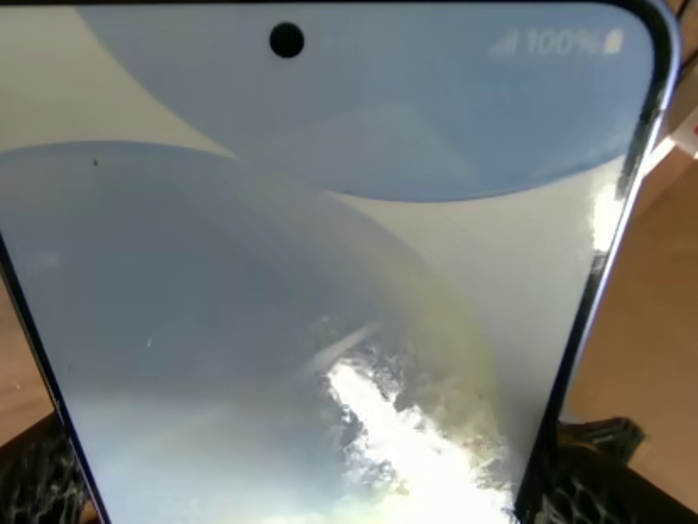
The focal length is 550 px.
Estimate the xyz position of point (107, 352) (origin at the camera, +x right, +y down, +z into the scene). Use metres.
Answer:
(-0.034, 0.013, 0.075)

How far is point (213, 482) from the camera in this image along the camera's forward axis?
9.2 cm

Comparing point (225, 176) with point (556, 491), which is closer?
point (225, 176)

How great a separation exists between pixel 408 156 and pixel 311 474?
5.7 cm

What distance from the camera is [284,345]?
7.6 cm

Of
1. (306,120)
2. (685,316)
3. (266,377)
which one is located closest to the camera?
(306,120)

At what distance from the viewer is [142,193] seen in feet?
0.206

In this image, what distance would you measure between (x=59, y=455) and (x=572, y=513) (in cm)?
7.5

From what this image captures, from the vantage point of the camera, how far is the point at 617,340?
0.899 meters

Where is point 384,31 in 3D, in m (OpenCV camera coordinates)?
(0.003, -0.023, 0.055)

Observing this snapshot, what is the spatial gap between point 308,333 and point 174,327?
18mm

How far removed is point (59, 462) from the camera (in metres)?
0.079

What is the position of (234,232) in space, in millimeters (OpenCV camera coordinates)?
(-14, -4, 66)

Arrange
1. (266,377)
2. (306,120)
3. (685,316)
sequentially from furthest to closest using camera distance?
(685,316) → (266,377) → (306,120)

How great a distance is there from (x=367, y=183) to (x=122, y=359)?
0.043m

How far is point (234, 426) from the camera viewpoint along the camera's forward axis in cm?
8.4

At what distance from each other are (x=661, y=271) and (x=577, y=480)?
885 mm

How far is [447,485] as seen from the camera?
92mm

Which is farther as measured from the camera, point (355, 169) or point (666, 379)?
point (666, 379)

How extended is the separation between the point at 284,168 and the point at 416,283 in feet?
0.075

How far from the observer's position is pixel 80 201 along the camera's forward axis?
0.063m

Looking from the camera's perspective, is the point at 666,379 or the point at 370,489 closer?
the point at 370,489

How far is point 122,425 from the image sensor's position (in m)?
0.083
